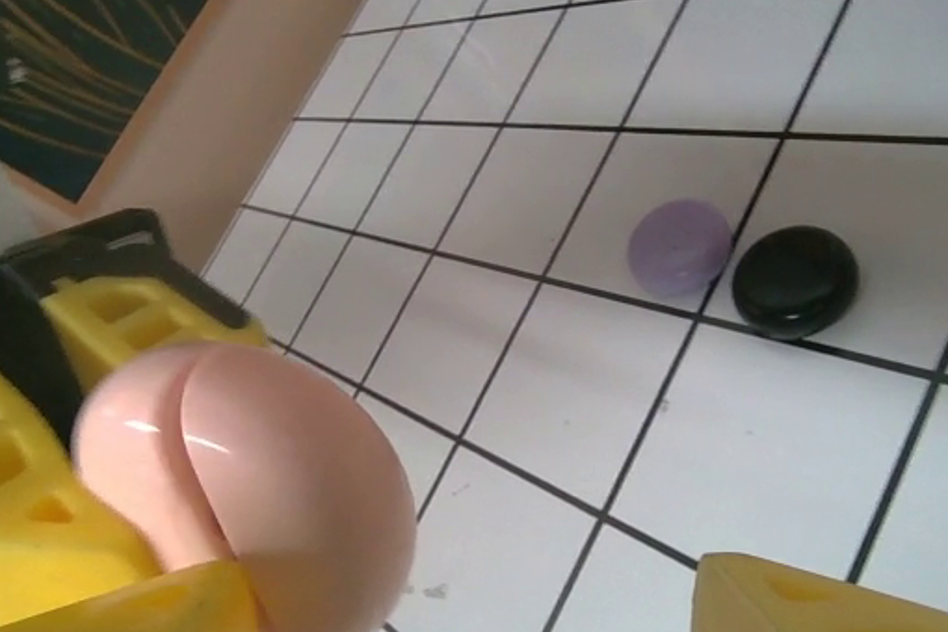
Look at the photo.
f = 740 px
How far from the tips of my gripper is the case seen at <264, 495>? 0.029 meters.
